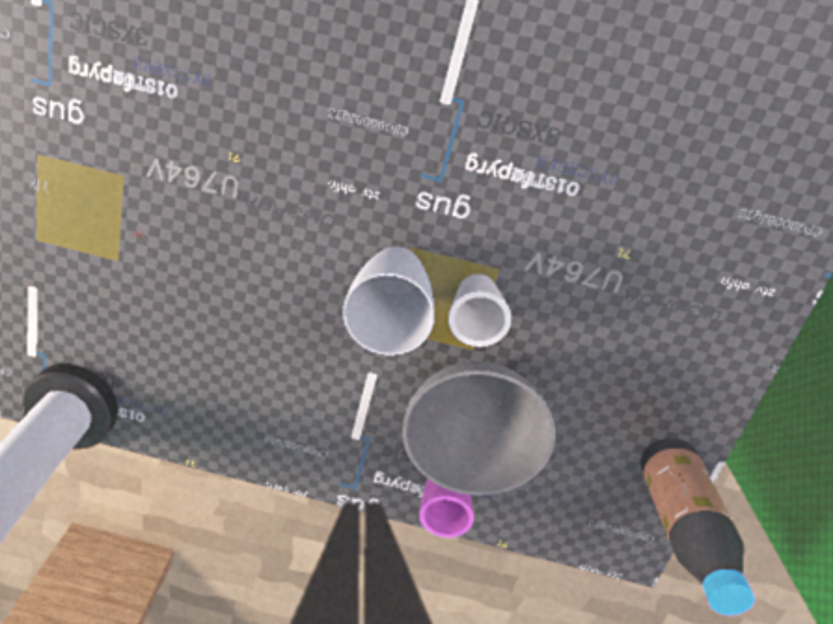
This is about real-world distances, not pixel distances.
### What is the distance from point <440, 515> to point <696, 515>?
0.218 m

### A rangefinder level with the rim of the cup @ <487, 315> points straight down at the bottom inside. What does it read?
0.045 m

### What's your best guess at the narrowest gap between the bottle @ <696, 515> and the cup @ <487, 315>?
0.194 m

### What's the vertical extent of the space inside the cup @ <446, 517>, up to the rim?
0.047 m

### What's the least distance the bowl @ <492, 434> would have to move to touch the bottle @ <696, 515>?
0.100 m

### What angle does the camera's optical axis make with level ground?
63 degrees

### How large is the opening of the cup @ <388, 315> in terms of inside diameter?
0.064 m

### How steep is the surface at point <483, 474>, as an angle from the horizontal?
70 degrees

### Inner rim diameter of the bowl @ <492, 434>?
0.117 m

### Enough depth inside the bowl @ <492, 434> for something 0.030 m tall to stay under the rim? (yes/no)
Yes

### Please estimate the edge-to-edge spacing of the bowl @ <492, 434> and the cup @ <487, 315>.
0.017 m

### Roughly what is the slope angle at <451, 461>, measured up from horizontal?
64 degrees

